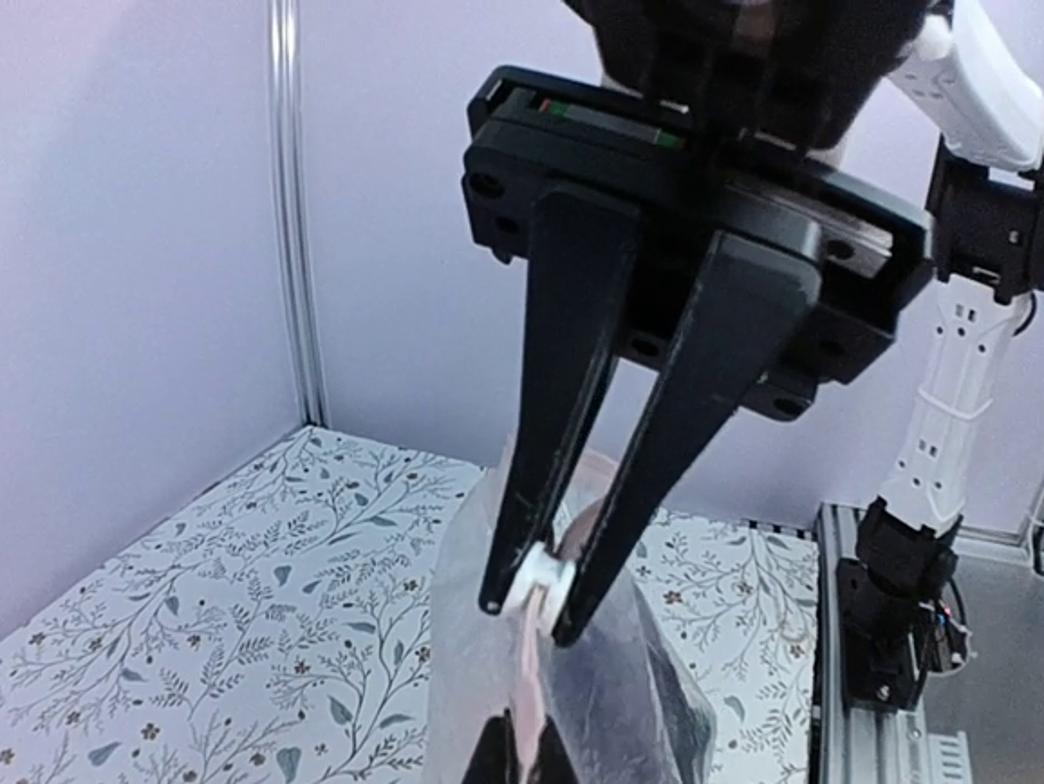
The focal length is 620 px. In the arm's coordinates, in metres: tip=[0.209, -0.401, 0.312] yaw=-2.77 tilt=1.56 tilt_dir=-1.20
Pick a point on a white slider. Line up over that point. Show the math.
White slider: at (548, 573)
Going straight down, the gripper lands at: (518, 738)
Gap right in the image ≈ 0.005 m
Gap up in the image ≈ 0.023 m
Image right, in the arm's axes = (cos(yaw), sin(yaw)) = (cos(-2.77), sin(-2.77)) = (-0.932, -0.363)
Image up, in the arm's axes = (-sin(yaw), cos(yaw)) = (0.363, -0.932)
Move = gap right * image right + gap up * image up = 0.005 * (-0.932, -0.363) + 0.023 * (0.363, -0.932) = (0.004, -0.023) m
Target = tip + move = (0.209, -0.401) + (0.004, -0.023) = (0.213, -0.424) m
Distance to move = sqrt(0.004^2 + (-0.023)^2) = 0.023 m
Lined up before the move (within 0.02 m)? 0.023 >= 0.02, so no
